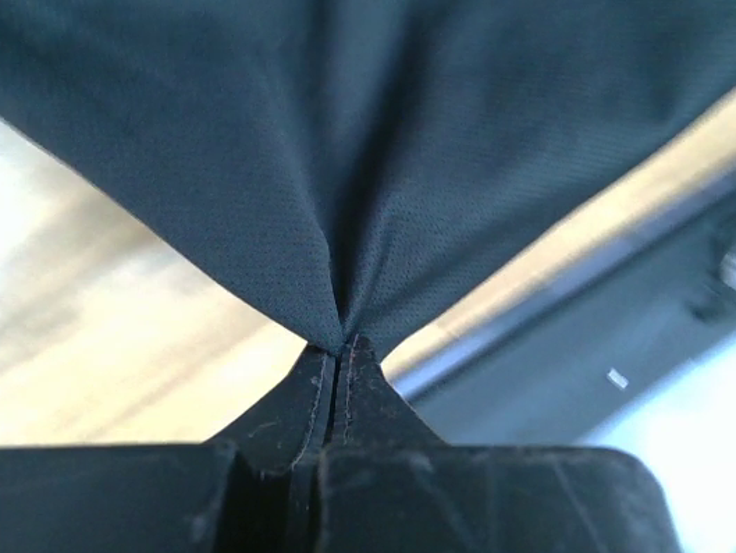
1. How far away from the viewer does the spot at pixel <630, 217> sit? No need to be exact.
28 cm
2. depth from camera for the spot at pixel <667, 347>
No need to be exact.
35 cm
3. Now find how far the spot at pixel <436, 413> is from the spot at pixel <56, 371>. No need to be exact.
18 cm
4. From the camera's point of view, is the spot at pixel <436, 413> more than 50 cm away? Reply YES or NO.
NO
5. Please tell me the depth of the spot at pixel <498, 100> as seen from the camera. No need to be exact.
18 cm
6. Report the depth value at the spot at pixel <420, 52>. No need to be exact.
17 cm
